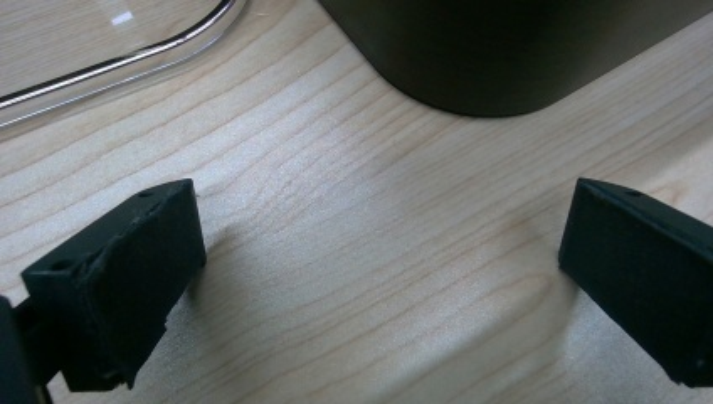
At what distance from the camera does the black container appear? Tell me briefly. It's 88 millimetres away.
